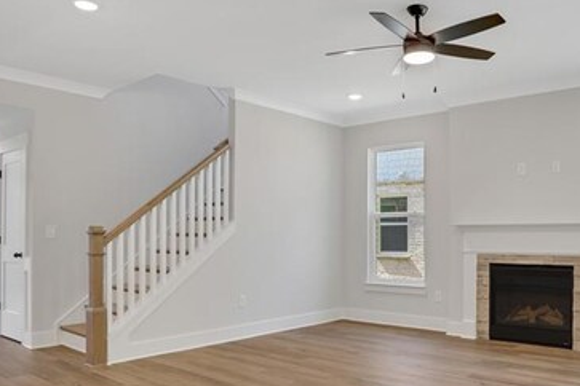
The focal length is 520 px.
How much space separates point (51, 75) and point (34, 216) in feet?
4.66

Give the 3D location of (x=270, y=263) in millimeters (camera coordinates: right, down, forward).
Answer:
(-206, 859, 6262)

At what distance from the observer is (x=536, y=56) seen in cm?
447

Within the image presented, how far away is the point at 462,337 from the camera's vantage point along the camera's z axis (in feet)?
18.2

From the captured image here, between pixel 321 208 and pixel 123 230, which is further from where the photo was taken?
pixel 321 208

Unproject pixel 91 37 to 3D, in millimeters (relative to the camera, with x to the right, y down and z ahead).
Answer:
(-1538, -1224, 4541)

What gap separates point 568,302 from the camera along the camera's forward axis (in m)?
4.91

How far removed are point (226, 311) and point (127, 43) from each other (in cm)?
285

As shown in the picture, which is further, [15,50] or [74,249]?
[74,249]

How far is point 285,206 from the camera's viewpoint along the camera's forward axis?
647 centimetres

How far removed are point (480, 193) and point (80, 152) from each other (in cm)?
443

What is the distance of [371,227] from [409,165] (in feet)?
3.23

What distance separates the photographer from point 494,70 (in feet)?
16.1

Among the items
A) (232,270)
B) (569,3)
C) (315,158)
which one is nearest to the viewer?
(569,3)

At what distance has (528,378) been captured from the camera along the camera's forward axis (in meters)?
3.84

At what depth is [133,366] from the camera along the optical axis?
4.76 meters

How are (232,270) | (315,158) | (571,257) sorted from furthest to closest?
(315,158) → (232,270) → (571,257)

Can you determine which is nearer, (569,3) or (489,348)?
(569,3)

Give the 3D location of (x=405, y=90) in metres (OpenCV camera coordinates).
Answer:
(1.30, -1.15, 5.77)

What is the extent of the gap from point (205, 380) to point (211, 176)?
2429 mm

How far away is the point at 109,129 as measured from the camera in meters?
6.35

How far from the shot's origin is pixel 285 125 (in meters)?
6.55

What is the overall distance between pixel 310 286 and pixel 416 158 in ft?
7.04
